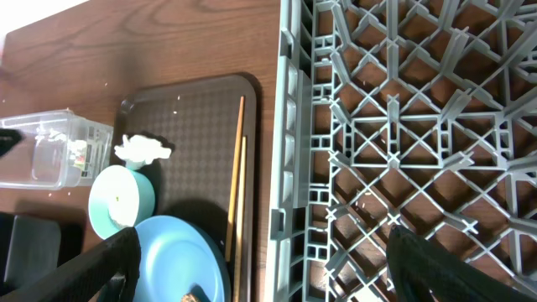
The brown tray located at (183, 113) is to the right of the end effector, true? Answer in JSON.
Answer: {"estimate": false}
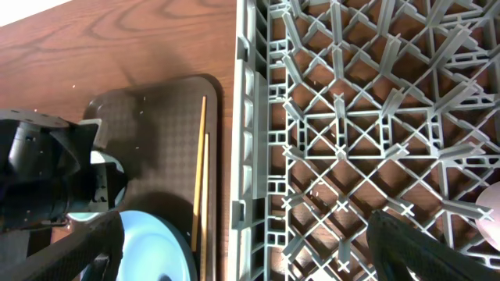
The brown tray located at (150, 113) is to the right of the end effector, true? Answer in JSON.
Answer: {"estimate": false}
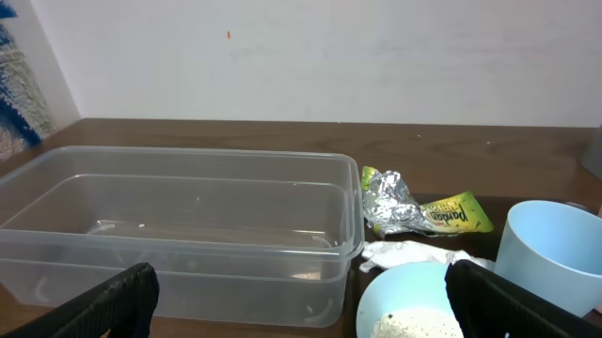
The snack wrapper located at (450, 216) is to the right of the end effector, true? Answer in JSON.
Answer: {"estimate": true}
